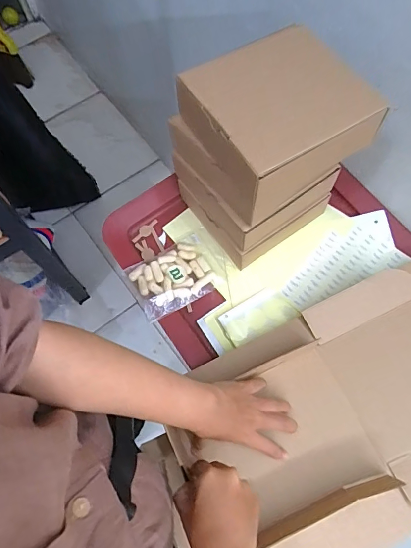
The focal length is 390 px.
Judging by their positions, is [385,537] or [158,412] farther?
[385,537]

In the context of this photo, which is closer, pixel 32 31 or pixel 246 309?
pixel 246 309

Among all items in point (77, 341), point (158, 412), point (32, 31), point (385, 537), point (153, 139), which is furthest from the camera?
point (32, 31)

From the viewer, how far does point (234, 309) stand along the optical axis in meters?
0.553

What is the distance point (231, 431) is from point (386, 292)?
0.879 ft

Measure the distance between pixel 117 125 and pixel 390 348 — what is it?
1481mm

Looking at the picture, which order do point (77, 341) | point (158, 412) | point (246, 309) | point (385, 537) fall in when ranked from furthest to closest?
point (246, 309)
point (385, 537)
point (158, 412)
point (77, 341)

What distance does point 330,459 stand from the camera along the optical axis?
468 millimetres

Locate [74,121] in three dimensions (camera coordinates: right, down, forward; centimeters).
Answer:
(-54.9, -64.0, 163.2)

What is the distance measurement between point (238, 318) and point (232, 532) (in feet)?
0.870

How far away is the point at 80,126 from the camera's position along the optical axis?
64.04 inches

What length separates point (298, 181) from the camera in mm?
461

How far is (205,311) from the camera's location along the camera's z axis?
569 mm

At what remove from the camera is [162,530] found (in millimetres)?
314

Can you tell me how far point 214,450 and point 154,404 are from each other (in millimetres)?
174

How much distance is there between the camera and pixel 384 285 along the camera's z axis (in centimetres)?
50.8

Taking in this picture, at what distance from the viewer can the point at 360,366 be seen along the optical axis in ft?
1.627

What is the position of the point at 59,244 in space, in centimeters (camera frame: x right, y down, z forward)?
(-52.3, -10.5, 139.5)

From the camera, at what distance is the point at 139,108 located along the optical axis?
1524 millimetres

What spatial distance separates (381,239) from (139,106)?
4.044 ft

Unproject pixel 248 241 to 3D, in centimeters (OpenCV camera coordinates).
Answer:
(5.6, -4.2, 50.2)

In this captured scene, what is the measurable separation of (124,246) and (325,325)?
320 mm

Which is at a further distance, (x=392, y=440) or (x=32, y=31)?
(x=32, y=31)
